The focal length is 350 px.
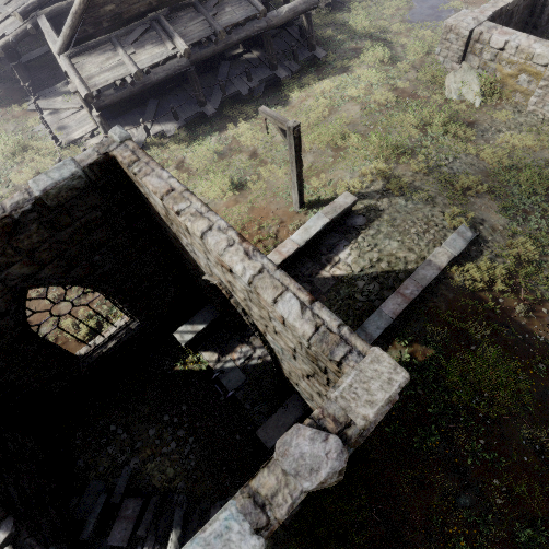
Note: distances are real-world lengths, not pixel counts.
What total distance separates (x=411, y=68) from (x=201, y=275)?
16.3 metres

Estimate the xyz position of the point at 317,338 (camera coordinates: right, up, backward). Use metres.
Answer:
(0.46, -0.69, -3.77)

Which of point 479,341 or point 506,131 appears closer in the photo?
point 479,341

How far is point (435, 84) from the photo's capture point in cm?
1604

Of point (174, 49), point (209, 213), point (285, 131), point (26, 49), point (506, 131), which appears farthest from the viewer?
point (26, 49)

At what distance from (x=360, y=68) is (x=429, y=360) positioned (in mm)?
14999

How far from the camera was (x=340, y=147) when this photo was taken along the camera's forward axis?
1355cm

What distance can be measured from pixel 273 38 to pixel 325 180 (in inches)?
537

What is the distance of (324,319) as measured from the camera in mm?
3864

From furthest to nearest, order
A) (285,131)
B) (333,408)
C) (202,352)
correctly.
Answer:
(285,131)
(202,352)
(333,408)

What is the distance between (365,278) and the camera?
9.71m

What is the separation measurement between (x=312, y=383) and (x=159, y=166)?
416cm

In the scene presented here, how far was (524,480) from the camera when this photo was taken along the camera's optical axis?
6.44 metres

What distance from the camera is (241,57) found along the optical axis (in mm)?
18612

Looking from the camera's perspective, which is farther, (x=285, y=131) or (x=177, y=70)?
(x=177, y=70)

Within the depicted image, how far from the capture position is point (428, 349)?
822 centimetres

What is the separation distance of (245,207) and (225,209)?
74 cm

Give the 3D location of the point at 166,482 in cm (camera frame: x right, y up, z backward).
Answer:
(-242, -467, -785)

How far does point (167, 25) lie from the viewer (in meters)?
15.0

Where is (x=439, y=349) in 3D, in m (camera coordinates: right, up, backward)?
(3.78, -1.72, -8.13)

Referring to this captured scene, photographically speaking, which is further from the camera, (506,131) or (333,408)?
(506,131)

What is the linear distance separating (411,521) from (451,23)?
17.9 meters

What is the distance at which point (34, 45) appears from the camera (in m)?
23.7
